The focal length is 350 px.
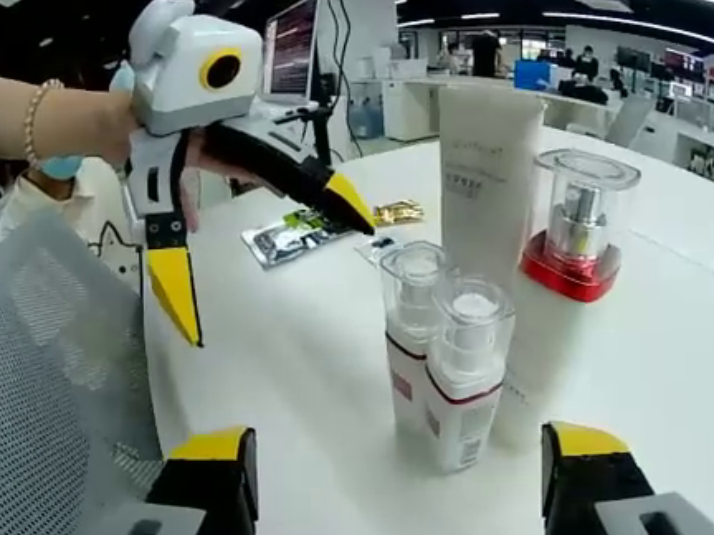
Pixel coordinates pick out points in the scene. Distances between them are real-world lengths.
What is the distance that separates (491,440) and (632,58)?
588.3 centimetres

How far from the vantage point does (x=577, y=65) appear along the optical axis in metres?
3.88

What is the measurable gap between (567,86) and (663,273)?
2556mm

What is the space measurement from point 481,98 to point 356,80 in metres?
4.31

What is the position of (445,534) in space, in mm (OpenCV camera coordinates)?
(43, 144, 143)

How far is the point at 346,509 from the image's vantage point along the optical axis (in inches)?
6.49

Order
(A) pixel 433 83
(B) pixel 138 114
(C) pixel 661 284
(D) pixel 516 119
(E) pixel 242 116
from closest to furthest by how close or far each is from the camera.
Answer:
(D) pixel 516 119 < (B) pixel 138 114 < (E) pixel 242 116 < (C) pixel 661 284 < (A) pixel 433 83

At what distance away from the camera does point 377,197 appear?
539mm

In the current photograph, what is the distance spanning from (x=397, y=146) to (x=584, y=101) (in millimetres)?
2031

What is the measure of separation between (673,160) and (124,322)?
2.57m

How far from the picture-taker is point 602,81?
380.5cm

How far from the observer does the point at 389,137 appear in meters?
3.85

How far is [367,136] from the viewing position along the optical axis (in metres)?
3.99

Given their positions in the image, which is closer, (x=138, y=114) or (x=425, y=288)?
(x=425, y=288)

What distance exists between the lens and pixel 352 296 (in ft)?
1.10

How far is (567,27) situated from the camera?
3.75m

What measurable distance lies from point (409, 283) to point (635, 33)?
6.20m

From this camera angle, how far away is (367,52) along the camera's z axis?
393.9cm

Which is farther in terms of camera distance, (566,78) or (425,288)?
(566,78)

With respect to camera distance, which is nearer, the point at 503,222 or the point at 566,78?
the point at 503,222

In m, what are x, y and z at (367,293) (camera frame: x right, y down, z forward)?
(0.010, 0.025, 0.336)

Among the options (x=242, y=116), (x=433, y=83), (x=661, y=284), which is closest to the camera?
(x=242, y=116)

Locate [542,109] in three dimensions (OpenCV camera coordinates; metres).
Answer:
(0.070, -0.063, 0.112)
